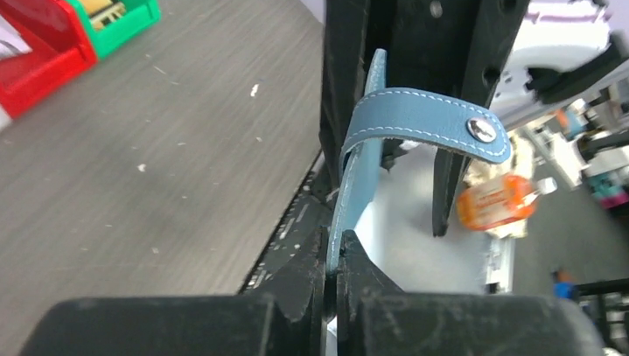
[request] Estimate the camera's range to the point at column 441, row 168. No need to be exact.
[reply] The distance between the lens and the point at column 441, row 168 is 0.19 m.
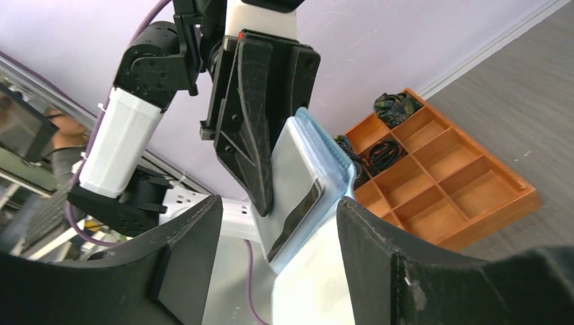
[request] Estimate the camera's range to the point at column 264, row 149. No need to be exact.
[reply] The distance between the lens and the point at column 264, row 149 is 0.21 m.
